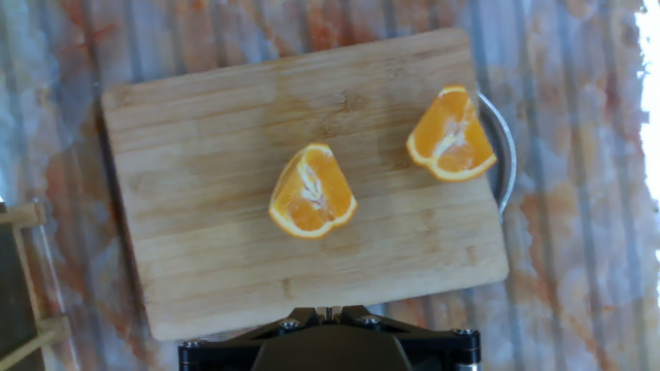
### If I drew a straight line from the orange @ (312, 207) to the board @ (209, 129), how long would it be?
A. 22.5 centimetres
B. 12.4 centimetres
C. 75.0 centimetres
D. 41.1 centimetres
B.

### Hey, how wide's the orange @ (312, 207)?
A. 21.7 centimetres
B. 6.9 centimetres
C. 38.5 centimetres
D. 12.3 centimetres
B.

